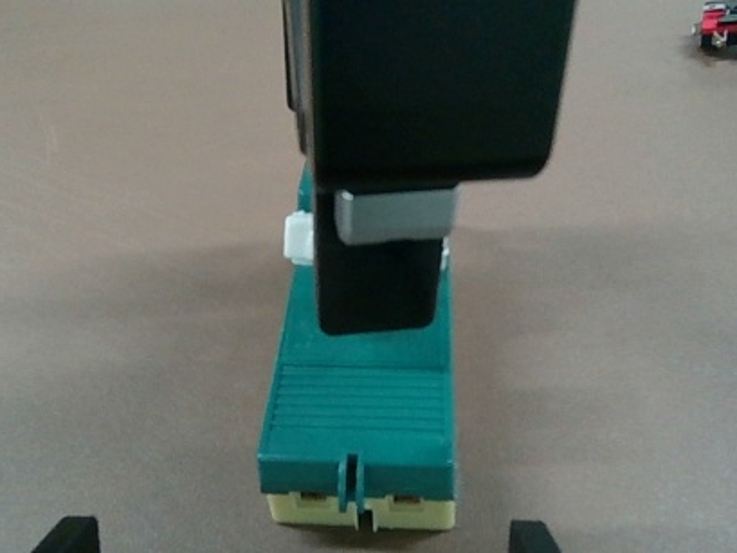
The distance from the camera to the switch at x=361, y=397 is 15.9 centimetres.
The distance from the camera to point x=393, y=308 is 13.1 centimetres.
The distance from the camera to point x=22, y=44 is 40.4 centimetres.
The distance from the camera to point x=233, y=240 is 25.4 centimetres.
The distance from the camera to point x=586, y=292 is 22.4 centimetres.
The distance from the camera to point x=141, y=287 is 23.8 centimetres.
